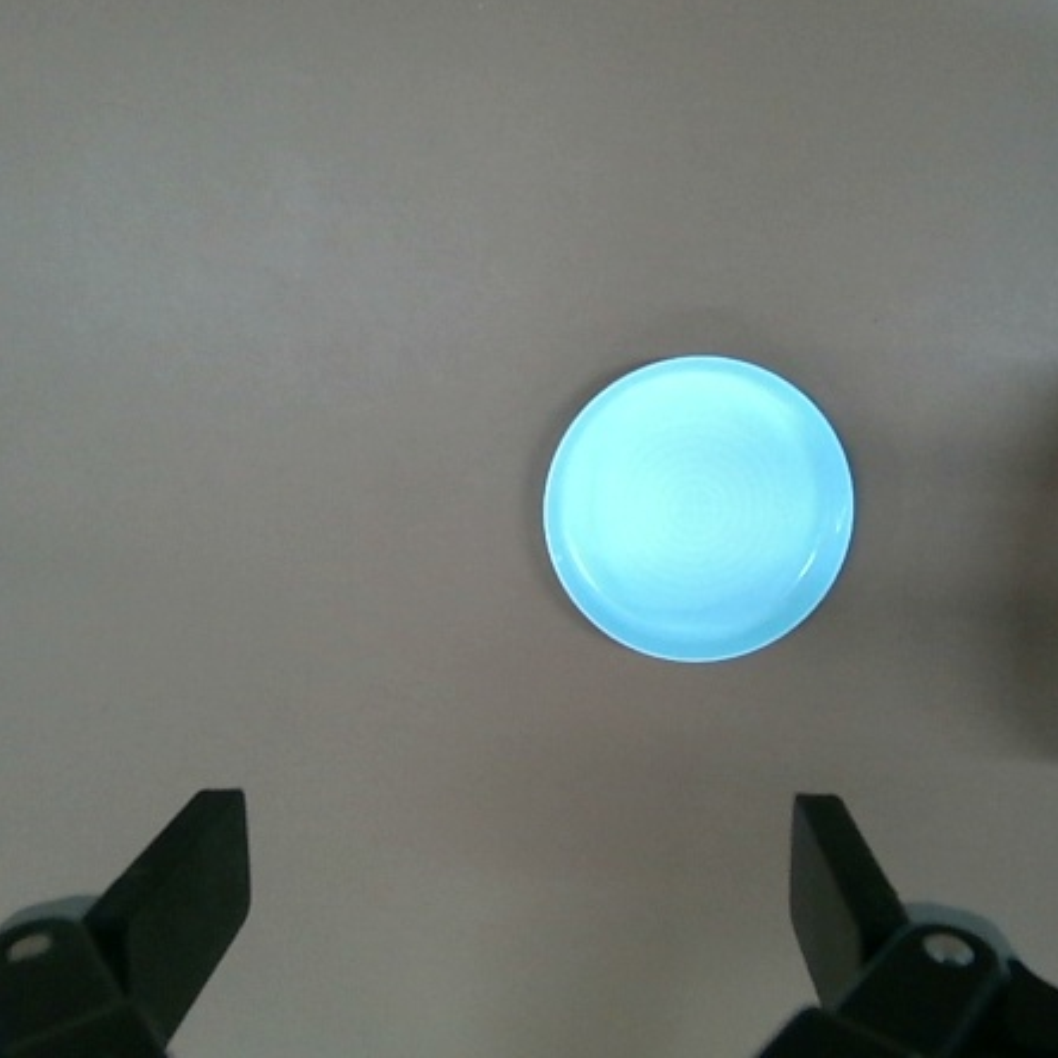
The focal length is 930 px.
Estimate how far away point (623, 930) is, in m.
0.614
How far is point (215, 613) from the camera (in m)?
0.581
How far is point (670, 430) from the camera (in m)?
0.562
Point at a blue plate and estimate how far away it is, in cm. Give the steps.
Pixel: (699, 499)
Edge pixels: (544, 508), (851, 508)
Apparent size = 851 - 544 = 307 px
Real size ~ 18.5 cm
Distance = focal length * real size / apparent size = 930 * 18.5 / 307 = 56.0 cm
